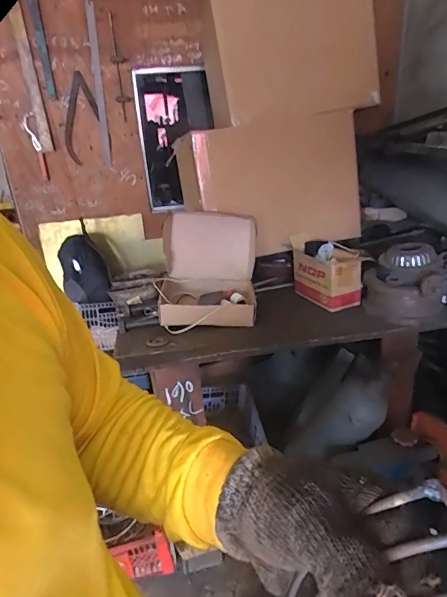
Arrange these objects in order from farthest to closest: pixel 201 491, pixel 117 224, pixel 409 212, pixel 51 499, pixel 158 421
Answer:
pixel 117 224 → pixel 409 212 → pixel 158 421 → pixel 201 491 → pixel 51 499

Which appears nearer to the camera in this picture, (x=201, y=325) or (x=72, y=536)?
(x=72, y=536)

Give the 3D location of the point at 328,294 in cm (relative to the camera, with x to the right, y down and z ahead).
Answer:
(31.0, -1.2, 123.1)

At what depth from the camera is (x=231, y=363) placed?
6.426 ft

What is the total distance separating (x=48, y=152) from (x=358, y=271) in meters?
1.344

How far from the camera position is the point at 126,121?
5.723 feet

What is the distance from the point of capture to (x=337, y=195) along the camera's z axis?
62.44 inches

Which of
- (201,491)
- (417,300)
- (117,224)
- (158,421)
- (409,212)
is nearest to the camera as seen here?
(201,491)

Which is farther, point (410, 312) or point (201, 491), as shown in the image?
point (410, 312)

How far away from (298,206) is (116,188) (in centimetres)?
81.9

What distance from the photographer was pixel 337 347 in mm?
1565

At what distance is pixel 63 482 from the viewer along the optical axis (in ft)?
0.675

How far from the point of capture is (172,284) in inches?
51.55

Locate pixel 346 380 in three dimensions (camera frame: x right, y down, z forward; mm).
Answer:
(361, 239, 1223)

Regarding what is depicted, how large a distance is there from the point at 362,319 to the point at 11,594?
1.138m

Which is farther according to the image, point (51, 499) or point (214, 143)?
point (214, 143)

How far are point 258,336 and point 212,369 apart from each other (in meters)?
0.942

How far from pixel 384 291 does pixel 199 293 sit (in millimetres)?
557

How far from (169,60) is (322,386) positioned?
145.8 cm

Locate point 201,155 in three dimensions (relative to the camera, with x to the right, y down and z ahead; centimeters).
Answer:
(-6.7, -44.5, 129.5)

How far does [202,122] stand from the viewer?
1.991 meters

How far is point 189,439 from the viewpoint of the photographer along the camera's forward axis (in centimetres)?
32.2

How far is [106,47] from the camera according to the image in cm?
161.3
